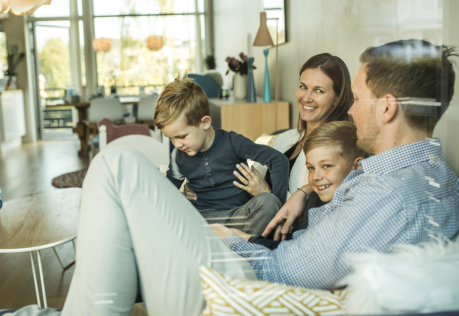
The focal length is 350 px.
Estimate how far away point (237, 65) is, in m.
1.996
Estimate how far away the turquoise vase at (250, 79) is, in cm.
132.8
